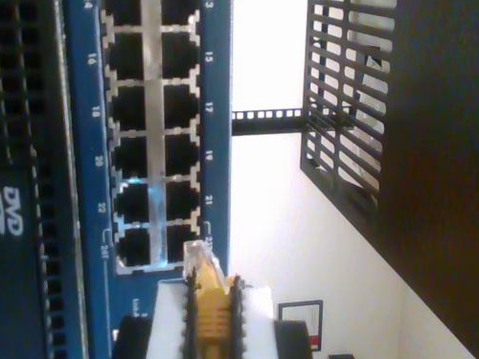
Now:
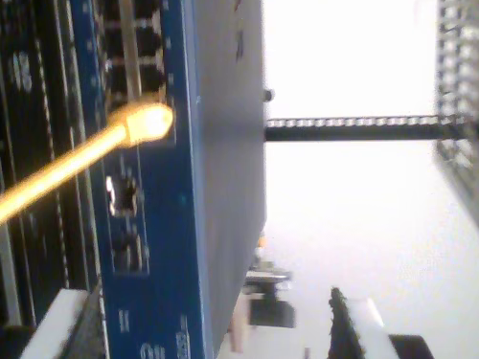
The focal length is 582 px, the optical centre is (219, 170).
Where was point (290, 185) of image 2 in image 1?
hidden
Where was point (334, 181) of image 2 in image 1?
hidden
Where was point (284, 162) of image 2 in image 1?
hidden
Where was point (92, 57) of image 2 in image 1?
[103, 178]
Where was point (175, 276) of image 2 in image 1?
out of view
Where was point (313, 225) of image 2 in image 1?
hidden
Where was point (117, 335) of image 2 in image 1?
out of view
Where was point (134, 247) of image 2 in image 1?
out of view
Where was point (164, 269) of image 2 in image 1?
out of view
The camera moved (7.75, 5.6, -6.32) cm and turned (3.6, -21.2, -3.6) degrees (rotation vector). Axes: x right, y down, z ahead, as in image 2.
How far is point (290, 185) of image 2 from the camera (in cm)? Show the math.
Same point in image 1: hidden, so can't triangulate
Depth ≈ 277.8 cm
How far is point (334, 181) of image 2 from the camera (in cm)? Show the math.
Same point in image 1: hidden, so can't triangulate
Depth ≈ 274.9 cm
